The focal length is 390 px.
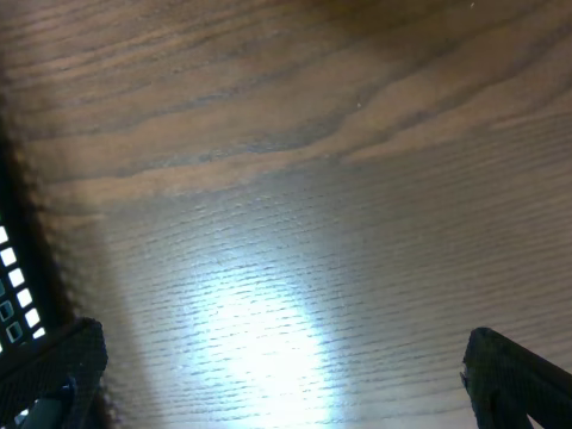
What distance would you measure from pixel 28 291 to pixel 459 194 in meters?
0.242

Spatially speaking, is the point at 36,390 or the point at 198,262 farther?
the point at 198,262

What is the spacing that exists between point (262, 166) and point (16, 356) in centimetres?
15.1

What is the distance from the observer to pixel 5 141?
215mm

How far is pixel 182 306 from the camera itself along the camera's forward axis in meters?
0.232

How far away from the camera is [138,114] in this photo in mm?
207

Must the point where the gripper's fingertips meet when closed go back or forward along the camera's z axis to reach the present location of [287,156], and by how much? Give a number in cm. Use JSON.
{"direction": "forward", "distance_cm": 11.3}

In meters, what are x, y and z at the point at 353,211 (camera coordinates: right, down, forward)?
(0.037, -0.002, 0.212)

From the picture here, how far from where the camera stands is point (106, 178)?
0.710 ft

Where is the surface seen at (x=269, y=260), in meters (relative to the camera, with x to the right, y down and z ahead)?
(-0.009, 0.026, 0.222)

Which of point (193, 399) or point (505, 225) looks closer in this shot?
point (505, 225)

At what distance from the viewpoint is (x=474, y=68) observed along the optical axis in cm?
19.1

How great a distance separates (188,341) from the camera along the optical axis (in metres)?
0.238

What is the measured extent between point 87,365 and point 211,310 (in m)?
0.142

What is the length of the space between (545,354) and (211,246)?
8.02 inches

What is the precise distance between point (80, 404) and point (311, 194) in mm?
149

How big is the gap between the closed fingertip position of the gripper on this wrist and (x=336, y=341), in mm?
146

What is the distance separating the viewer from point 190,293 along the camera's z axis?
230mm

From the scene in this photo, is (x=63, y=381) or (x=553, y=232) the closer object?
(x=63, y=381)

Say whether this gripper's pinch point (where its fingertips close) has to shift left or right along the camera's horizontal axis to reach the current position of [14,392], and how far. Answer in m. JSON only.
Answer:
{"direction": "left", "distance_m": 0.046}

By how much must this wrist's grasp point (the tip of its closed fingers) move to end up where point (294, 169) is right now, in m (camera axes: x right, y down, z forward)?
(0.006, -0.059, 0.114)

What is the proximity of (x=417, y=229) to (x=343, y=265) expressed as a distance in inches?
1.77

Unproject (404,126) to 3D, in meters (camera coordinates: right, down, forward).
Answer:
(0.061, -0.045, 0.200)

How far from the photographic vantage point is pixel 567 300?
21.6cm

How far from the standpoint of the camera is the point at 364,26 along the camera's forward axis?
7.48 inches

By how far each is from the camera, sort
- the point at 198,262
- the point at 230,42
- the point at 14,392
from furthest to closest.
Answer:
the point at 198,262 > the point at 230,42 > the point at 14,392

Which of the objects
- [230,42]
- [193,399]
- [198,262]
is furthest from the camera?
[193,399]
